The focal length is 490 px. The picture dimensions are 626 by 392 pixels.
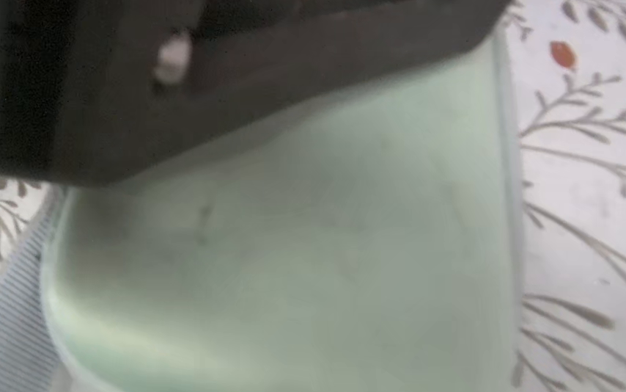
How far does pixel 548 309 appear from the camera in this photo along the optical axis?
0.128 metres

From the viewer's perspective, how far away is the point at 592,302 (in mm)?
131

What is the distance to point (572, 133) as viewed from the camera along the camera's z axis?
154 mm

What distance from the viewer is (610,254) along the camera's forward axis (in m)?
0.138

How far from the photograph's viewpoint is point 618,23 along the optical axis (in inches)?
6.95

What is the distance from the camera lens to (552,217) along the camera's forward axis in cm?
14.1

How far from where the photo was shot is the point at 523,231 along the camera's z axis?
137 mm

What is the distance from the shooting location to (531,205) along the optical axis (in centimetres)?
14.1

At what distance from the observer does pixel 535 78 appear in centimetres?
16.2
